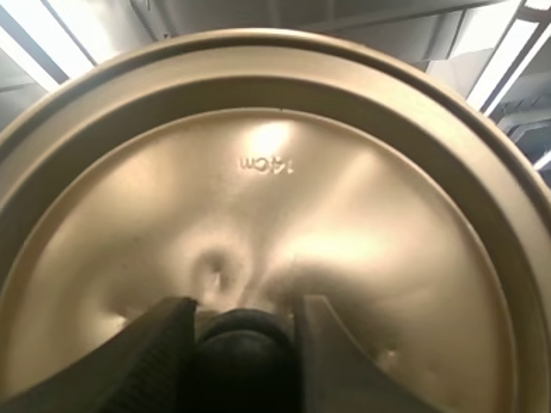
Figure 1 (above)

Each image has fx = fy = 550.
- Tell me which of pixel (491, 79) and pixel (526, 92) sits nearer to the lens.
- Looking at pixel (491, 79) and pixel (526, 92), the camera sits closer to pixel (491, 79).
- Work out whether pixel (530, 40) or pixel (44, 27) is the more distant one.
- Looking at pixel (530, 40) and pixel (44, 27), the one further back is pixel (530, 40).
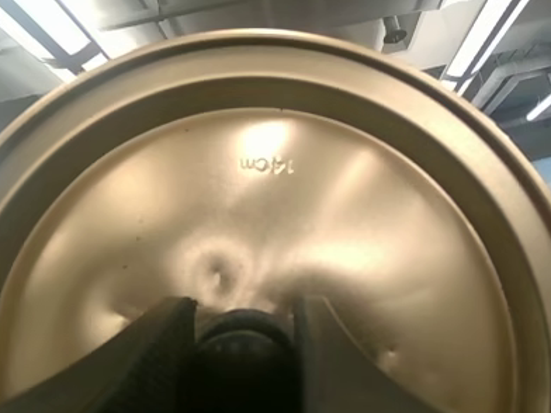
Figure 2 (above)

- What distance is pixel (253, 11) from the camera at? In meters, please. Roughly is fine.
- The camera's distance to pixel (253, 11) comes out to 2.5 metres.
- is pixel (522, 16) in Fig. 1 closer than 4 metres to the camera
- yes
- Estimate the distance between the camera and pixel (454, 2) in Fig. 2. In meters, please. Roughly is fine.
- From where the picture was taken, pixel (454, 2) in Fig. 2 is about 2.7 metres away.
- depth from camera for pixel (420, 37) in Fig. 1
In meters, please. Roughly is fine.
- Pixel (420, 37) in Fig. 1 is at a depth of 2.5 metres.
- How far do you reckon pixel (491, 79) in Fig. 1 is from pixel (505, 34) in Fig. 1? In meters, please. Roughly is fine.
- The real-world distance between pixel (491, 79) in Fig. 1 and pixel (505, 34) in Fig. 1 is approximately 0.5 metres.
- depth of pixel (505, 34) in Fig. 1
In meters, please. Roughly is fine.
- The distance from the camera to pixel (505, 34) in Fig. 1 is 2.3 metres.
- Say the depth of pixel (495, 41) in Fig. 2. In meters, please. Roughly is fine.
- Pixel (495, 41) in Fig. 2 has a depth from the camera of 2.9 metres.
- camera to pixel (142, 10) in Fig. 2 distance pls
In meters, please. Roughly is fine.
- Pixel (142, 10) in Fig. 2 appears at a camera distance of 2.3 metres.
